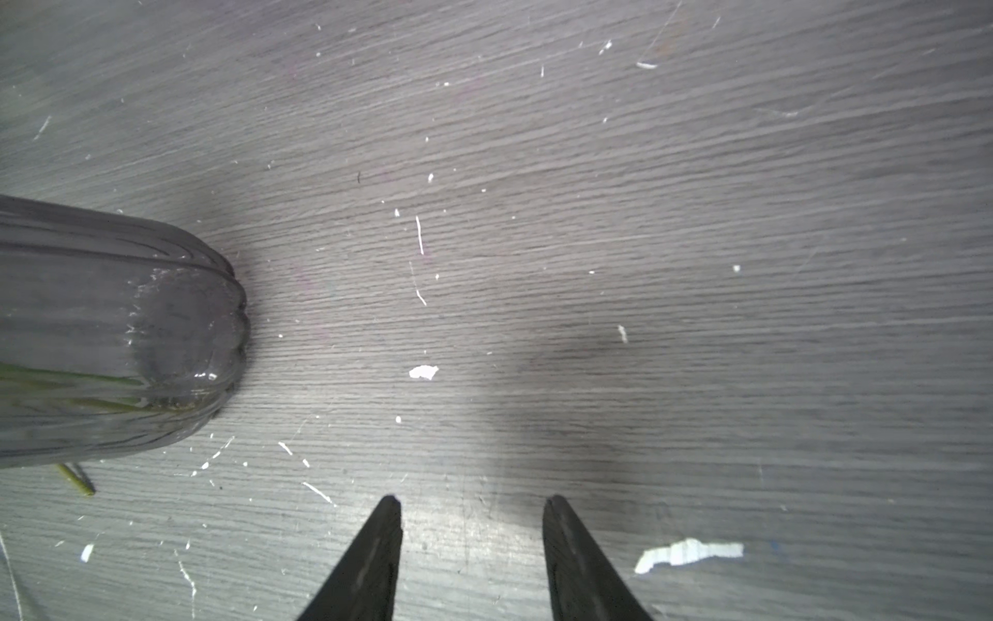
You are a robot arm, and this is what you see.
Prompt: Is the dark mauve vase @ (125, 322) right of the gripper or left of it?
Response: Left

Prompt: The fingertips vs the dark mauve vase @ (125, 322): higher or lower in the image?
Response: Lower

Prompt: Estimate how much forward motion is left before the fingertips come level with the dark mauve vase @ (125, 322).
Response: Approximately 5.4 centimeters

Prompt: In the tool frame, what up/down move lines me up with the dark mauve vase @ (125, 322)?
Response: Up 2.7 centimeters

